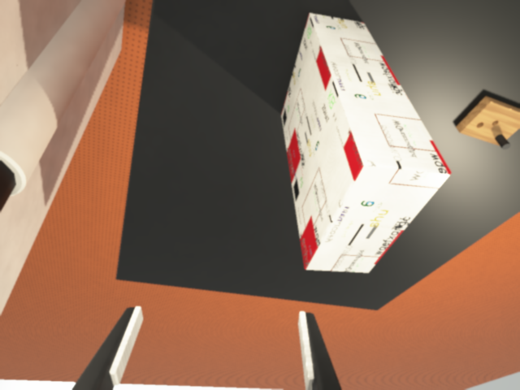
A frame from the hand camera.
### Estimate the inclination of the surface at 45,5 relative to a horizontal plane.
90 deg

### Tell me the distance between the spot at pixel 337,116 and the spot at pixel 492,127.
27.1cm

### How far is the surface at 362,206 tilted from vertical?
90 deg

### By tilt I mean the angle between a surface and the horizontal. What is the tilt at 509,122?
0 deg

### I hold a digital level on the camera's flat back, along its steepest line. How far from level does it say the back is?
49 deg

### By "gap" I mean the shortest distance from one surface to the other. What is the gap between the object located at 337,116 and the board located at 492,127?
14.9cm

